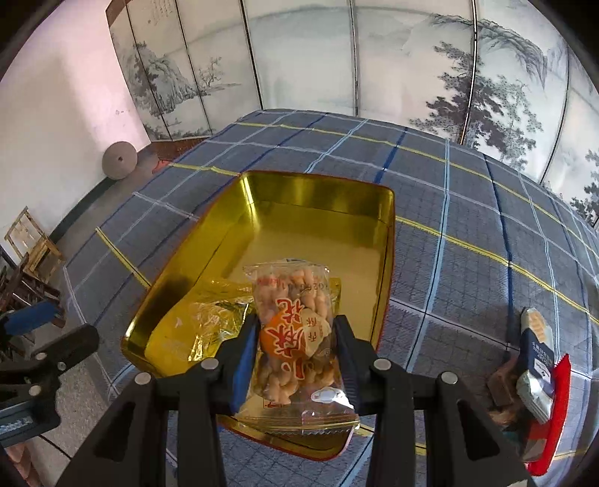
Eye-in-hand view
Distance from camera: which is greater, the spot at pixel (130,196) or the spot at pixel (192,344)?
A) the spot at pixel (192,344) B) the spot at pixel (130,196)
B) the spot at pixel (130,196)
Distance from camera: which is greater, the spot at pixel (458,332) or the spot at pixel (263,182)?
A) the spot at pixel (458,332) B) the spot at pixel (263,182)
B) the spot at pixel (263,182)
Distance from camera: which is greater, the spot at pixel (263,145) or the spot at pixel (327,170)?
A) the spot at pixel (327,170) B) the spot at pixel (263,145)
B) the spot at pixel (263,145)
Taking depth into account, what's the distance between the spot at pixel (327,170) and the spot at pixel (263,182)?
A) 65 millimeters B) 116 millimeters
B) 116 millimeters
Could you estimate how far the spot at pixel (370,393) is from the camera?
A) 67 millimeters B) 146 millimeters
A) 67 millimeters
